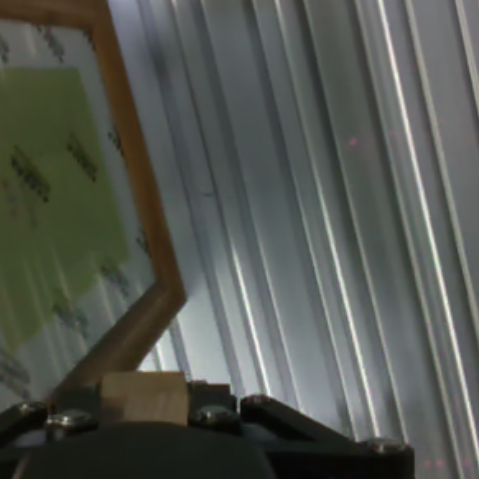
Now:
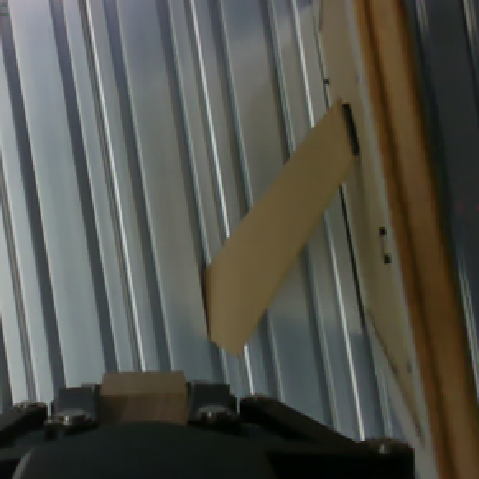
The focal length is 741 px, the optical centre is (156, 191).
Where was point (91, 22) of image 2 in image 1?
out of view
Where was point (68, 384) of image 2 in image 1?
out of view
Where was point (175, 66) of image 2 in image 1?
out of view
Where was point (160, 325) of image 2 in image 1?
out of view
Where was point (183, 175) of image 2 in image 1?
out of view
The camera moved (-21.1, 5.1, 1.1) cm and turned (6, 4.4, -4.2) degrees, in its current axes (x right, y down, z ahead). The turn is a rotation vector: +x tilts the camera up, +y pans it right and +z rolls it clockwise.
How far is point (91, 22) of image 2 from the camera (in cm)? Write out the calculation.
Same point in image 1: out of view, so can't triangulate
Estimated depth ≈ 55.9 cm
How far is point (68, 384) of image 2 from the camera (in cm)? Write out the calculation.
Same point in image 1: out of view, so can't triangulate
Estimated depth ≈ 54.8 cm
